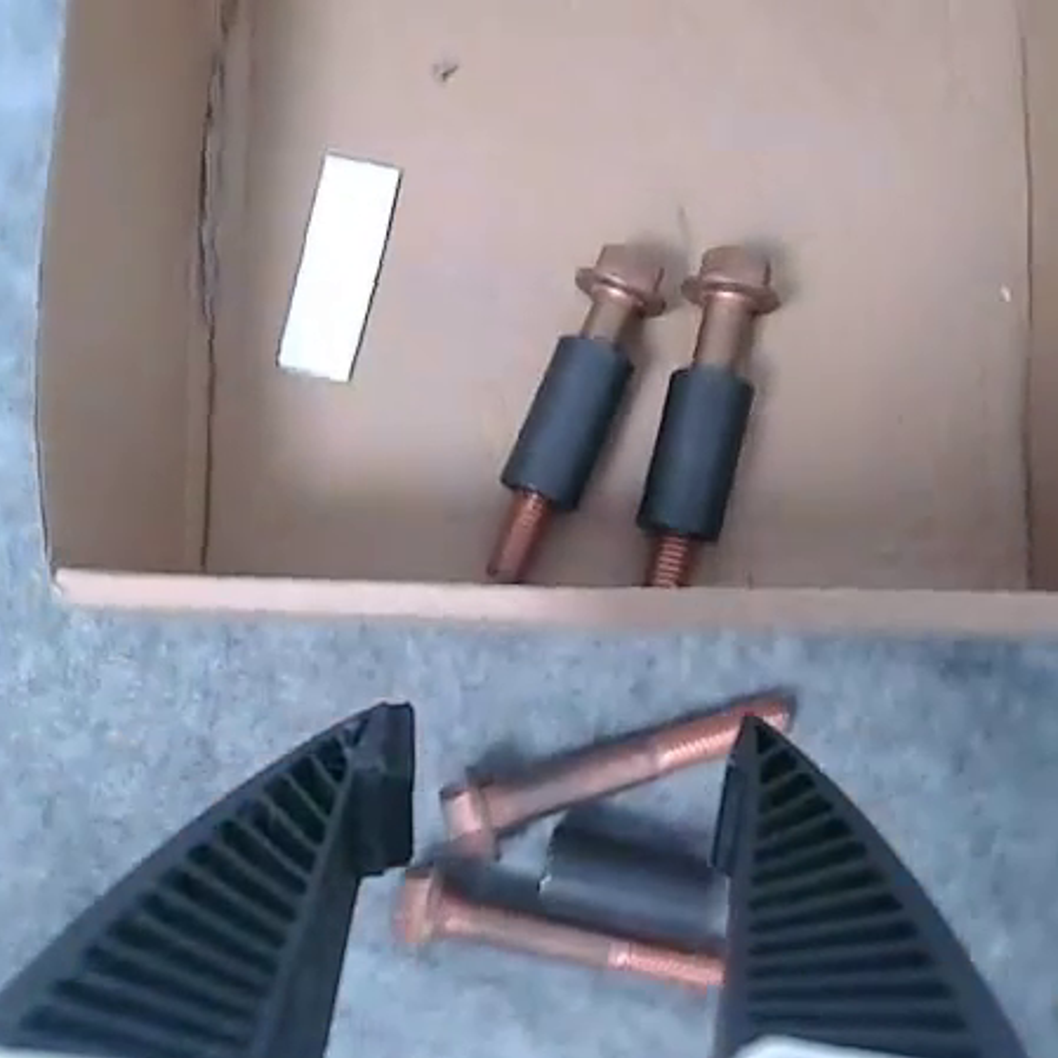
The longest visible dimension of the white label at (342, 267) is 5 cm.
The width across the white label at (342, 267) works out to 2 cm.
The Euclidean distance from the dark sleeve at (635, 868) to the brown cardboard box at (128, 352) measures 14 cm.
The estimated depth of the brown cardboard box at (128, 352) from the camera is 21 cm.
